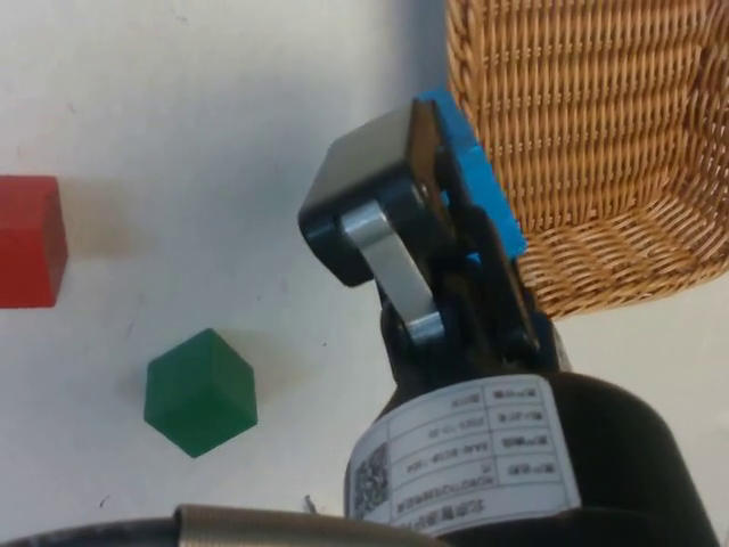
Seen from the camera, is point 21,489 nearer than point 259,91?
No

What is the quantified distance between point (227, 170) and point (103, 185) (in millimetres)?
66

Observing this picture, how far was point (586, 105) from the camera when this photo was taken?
0.383 meters

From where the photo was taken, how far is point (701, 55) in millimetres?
381

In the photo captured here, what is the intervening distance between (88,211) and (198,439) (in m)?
0.155

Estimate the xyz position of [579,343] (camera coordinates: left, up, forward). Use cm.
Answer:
(-15.9, -4.3, 52.1)

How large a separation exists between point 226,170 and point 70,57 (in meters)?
0.093

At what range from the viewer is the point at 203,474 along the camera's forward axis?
53.3 centimetres

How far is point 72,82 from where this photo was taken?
340 millimetres

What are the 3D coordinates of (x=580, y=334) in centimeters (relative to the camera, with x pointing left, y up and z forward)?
(-15.8, -3.6, 51.6)

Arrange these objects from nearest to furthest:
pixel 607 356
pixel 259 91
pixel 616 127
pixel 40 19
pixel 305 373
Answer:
pixel 40 19
pixel 259 91
pixel 616 127
pixel 305 373
pixel 607 356

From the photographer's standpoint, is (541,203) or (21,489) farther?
(21,489)

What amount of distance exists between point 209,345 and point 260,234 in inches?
3.18

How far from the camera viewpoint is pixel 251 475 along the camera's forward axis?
0.544m

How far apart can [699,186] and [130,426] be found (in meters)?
0.403

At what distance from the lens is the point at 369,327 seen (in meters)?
0.473

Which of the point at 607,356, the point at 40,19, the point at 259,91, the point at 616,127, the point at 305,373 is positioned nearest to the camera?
the point at 40,19

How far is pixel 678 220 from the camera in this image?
0.428 metres

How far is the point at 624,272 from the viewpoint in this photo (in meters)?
0.417

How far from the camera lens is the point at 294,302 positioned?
1.470 feet

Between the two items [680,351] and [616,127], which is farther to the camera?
[680,351]

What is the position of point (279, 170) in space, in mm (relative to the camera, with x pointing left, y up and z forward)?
(49, 65, 388)

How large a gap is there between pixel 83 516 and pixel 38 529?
0.036m
